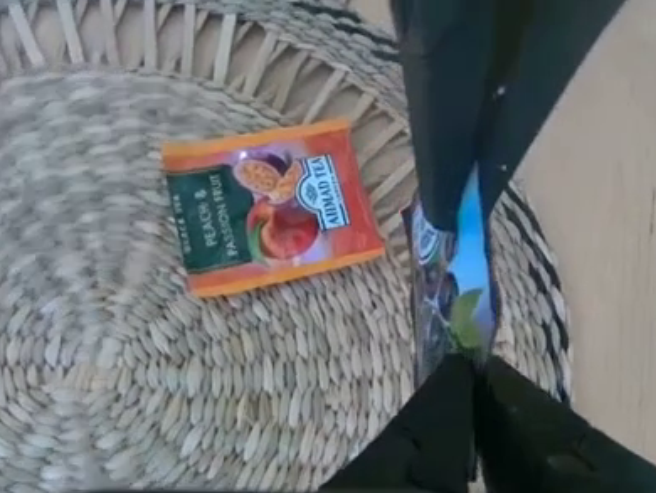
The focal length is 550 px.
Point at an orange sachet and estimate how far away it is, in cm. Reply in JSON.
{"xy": [268, 197], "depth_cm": 21.9}
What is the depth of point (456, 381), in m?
0.09
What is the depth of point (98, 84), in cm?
21.9
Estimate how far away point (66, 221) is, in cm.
20.6
